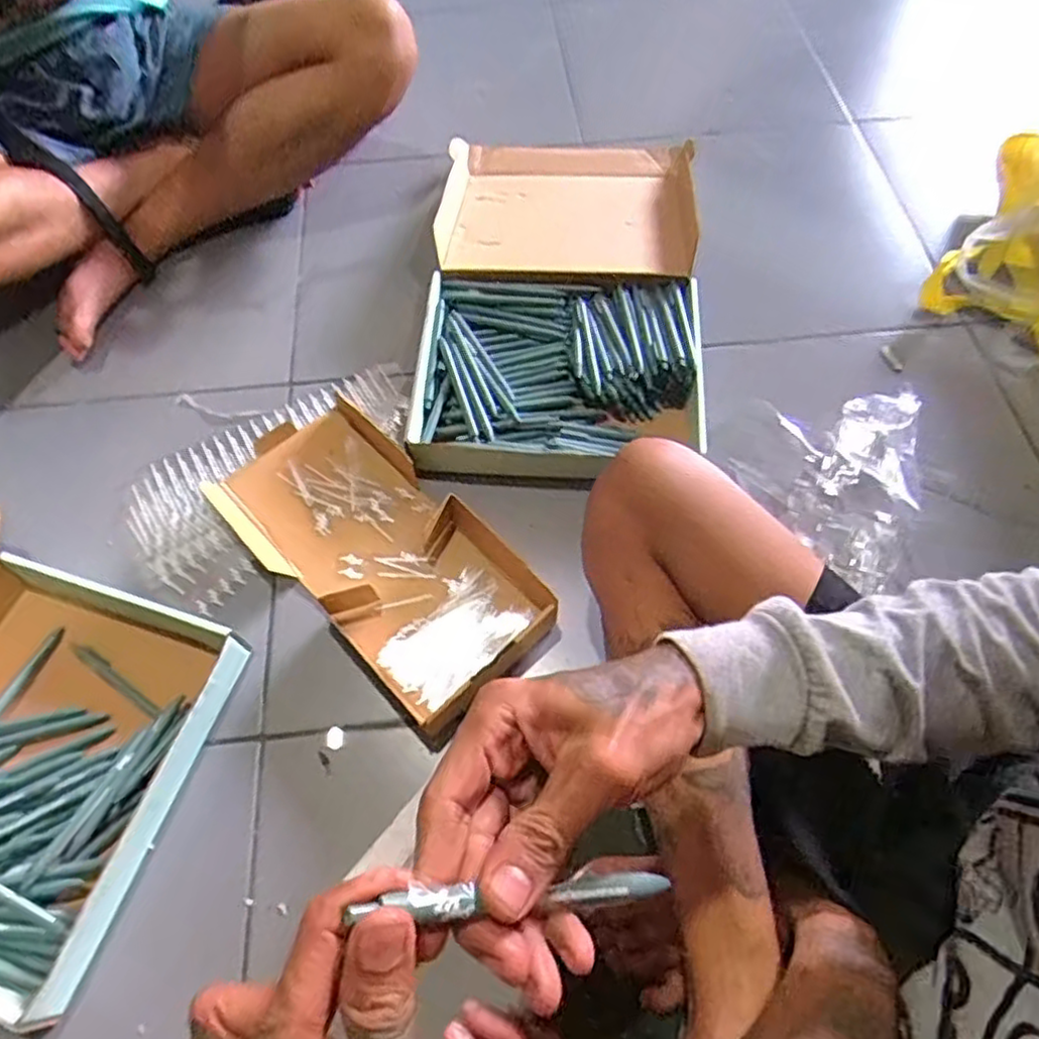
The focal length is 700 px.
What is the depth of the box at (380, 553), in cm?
69.8
